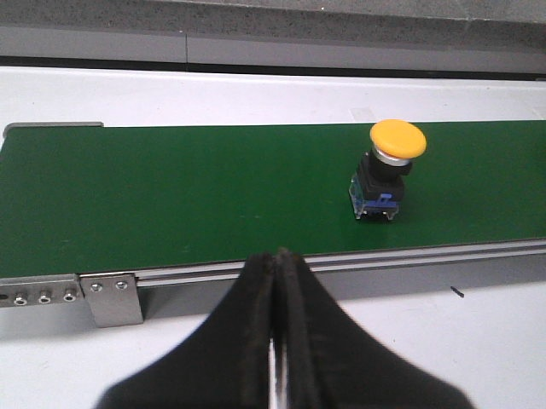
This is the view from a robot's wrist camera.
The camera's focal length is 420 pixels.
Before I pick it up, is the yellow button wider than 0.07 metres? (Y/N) N.
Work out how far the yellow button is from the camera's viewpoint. About 0.29 metres.
